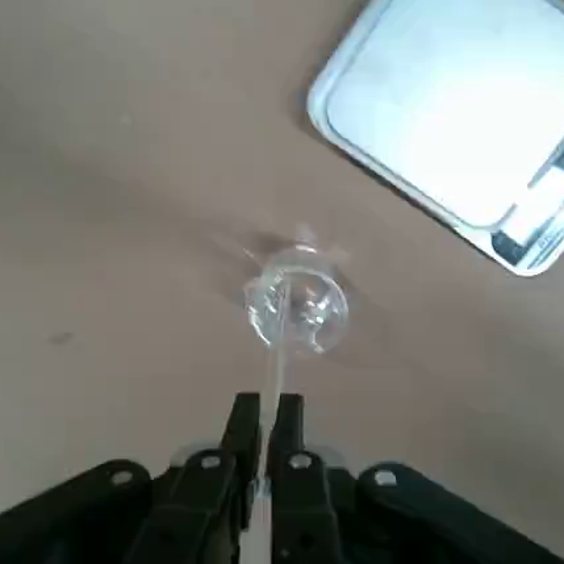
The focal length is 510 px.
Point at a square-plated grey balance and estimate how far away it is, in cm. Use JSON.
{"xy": [470, 87], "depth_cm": 31.1}
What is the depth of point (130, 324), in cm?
38.8
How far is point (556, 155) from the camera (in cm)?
32.1
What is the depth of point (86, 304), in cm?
38.4
